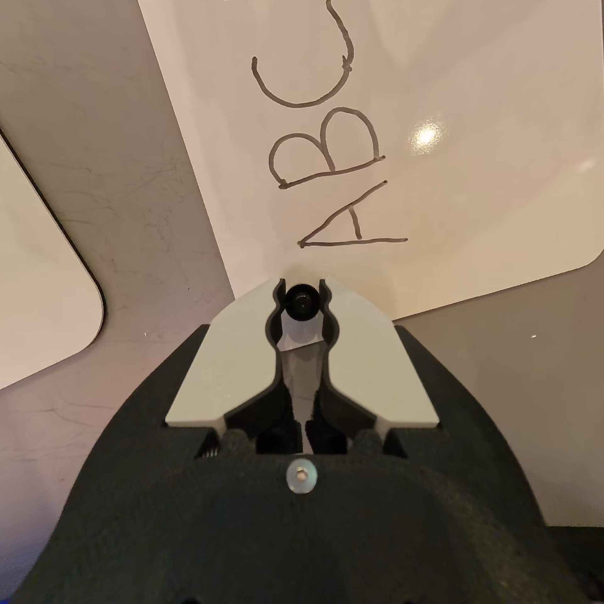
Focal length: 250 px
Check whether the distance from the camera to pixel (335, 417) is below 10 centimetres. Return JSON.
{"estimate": true}
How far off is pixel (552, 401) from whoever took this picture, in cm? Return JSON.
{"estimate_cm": 17.3}
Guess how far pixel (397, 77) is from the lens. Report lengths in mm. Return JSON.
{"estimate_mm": 133}
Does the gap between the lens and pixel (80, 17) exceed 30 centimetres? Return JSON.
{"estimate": false}
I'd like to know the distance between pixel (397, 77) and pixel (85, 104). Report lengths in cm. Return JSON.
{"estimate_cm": 15.9}
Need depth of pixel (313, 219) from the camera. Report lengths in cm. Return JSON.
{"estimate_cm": 14.3}
